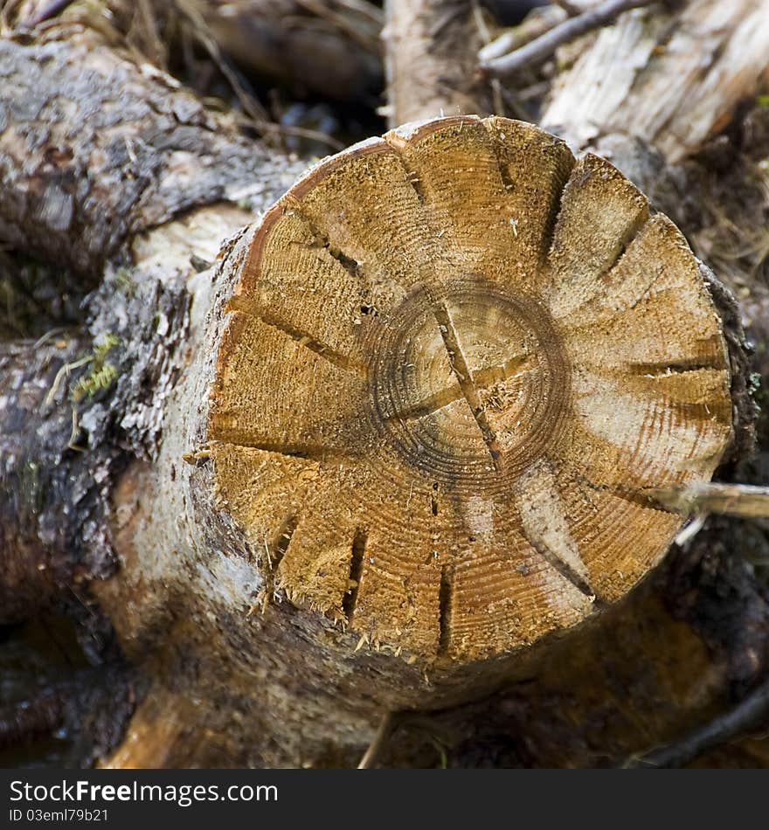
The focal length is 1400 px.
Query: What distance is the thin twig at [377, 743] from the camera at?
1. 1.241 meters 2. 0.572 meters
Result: 2.
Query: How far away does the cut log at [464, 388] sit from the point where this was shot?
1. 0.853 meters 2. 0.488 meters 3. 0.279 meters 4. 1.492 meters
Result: 2.
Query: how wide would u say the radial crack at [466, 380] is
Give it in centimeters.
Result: 0.5 centimeters
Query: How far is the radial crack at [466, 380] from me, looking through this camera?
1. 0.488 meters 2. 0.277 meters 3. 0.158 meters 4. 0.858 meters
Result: 1.
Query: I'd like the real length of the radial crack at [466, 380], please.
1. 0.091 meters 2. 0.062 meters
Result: 2.
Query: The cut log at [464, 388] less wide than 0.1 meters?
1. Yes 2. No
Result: 2.
